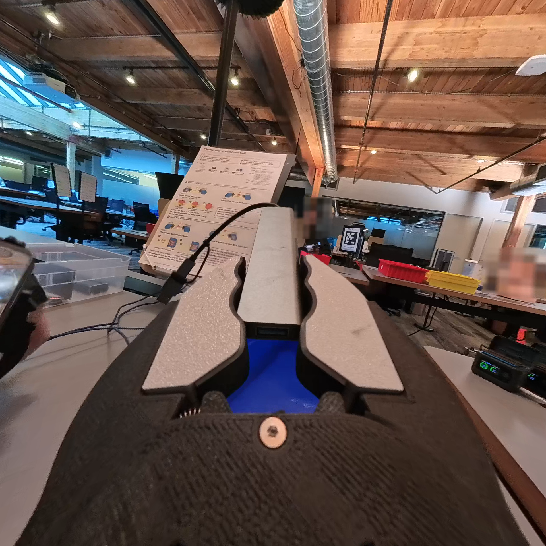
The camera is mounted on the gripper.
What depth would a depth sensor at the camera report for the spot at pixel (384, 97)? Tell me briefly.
Somewhere near 3.72 metres.
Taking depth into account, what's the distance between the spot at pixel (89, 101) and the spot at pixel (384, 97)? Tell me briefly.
About 5.90 metres apart.
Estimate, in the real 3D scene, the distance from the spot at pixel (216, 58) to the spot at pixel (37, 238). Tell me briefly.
Straight line: 3.71 metres.
